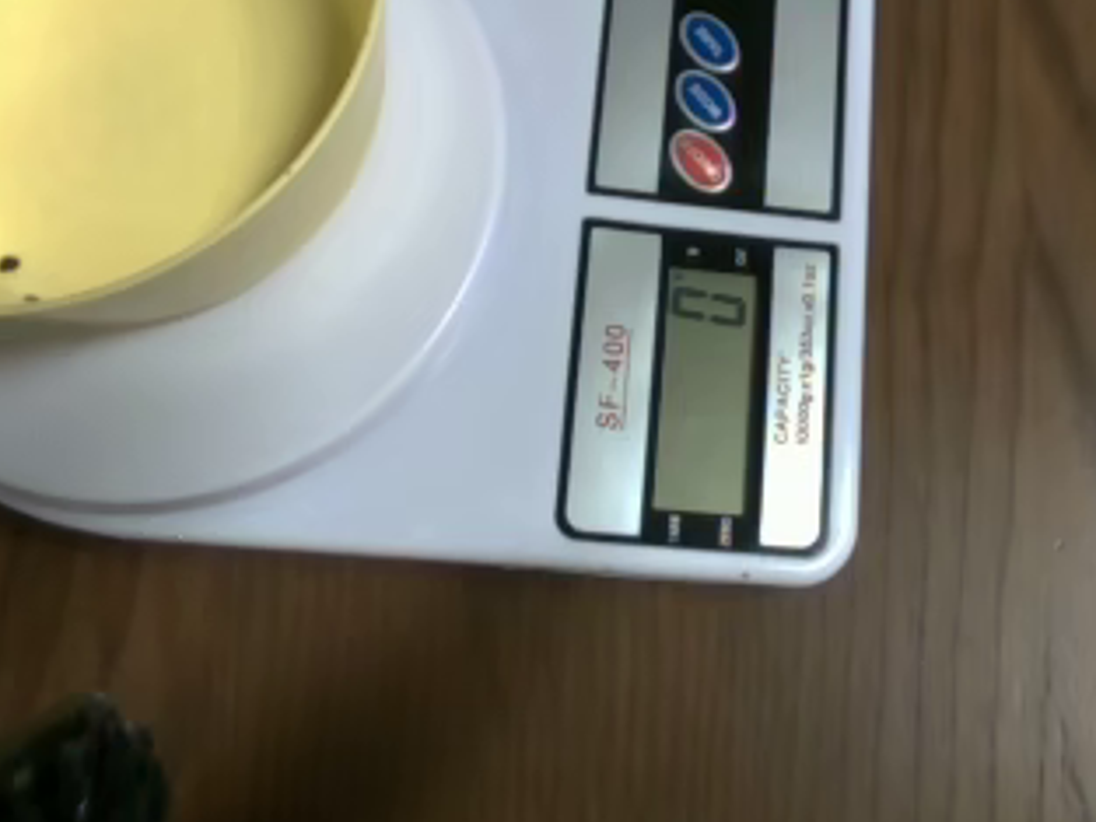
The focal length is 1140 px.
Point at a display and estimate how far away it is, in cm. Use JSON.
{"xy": [705, 411], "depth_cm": 23.9}
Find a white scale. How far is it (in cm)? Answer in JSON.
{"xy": [533, 383], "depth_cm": 23.6}
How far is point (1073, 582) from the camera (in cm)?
24.8
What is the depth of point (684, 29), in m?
0.258
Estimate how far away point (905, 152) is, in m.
0.272
